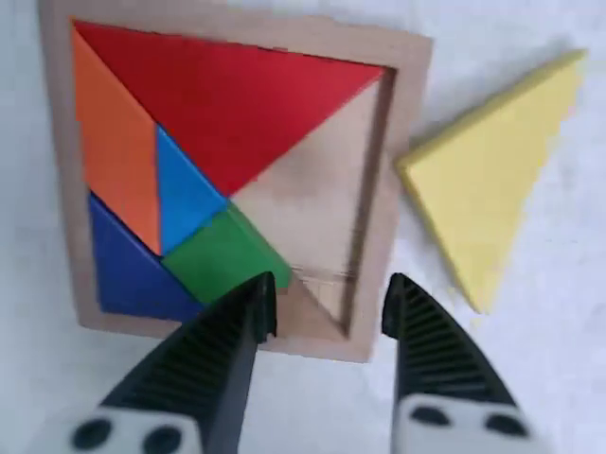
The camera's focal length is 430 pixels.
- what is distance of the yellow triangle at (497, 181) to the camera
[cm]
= 14.6
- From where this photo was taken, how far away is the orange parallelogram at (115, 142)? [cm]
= 15.1
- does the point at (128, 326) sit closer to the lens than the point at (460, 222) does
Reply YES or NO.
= NO
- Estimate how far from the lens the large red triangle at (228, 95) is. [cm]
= 14.5
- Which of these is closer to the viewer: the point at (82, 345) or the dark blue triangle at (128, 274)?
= dark blue triangle at (128, 274)
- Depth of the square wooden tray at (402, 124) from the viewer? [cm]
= 14.7
